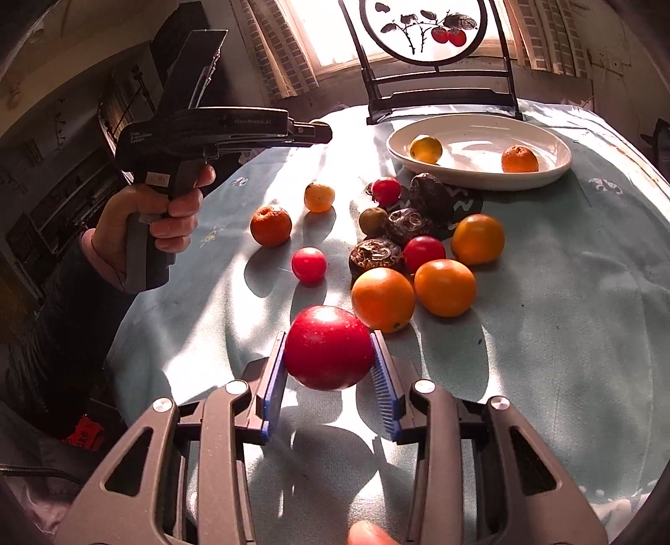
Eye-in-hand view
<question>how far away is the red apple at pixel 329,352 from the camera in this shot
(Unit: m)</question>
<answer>0.100 metres</answer>
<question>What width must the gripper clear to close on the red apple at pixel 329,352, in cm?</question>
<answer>3.8 centimetres</answer>
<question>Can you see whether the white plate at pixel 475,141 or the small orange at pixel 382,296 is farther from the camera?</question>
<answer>the white plate</answer>
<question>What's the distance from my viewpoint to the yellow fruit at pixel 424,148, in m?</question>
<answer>0.268 metres</answer>
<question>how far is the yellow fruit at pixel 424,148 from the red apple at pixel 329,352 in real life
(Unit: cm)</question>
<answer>27.0 centimetres</answer>
